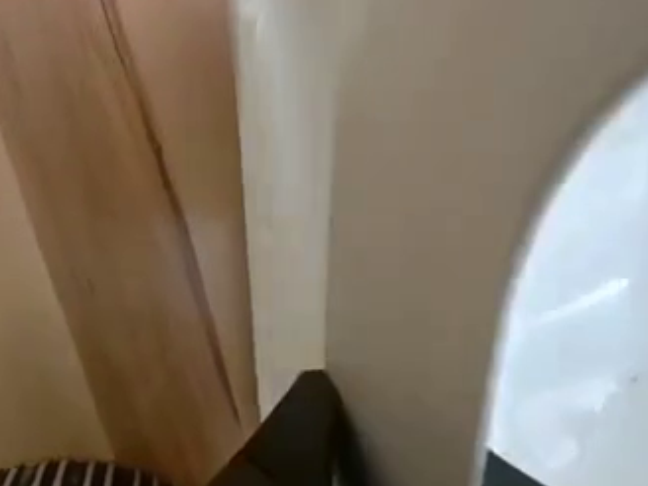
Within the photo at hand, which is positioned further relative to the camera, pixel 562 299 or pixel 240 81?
pixel 562 299

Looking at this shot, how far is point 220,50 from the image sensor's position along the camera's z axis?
0.186 m

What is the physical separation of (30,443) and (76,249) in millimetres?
71

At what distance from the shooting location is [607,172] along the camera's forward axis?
21.2 centimetres

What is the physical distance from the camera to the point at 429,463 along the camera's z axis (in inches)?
2.78

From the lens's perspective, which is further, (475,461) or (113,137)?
(113,137)

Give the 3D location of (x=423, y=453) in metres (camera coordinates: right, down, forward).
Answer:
(0.011, 0.024, 0.074)

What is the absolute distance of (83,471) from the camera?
0.207m

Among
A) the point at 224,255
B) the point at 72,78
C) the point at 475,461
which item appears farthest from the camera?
the point at 224,255

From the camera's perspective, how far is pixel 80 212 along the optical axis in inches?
7.48

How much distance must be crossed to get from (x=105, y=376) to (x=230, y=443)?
0.050m

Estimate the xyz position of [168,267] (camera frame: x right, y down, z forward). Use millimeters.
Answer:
(-49, 8, 200)

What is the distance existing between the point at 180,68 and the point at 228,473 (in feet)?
0.469

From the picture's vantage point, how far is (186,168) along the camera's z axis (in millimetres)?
193

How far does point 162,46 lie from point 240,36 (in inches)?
0.87

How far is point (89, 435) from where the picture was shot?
0.687 ft

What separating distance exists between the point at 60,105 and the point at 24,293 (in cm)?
5.9

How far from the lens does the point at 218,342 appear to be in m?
0.209

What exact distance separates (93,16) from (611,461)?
0.767ft

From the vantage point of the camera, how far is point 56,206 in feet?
0.617

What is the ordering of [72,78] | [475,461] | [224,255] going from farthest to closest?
[224,255] → [72,78] → [475,461]

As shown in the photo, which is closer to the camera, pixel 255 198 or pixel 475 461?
pixel 475 461

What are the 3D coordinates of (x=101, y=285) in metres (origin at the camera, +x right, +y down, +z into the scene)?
(-0.070, 0.013, 0.197)
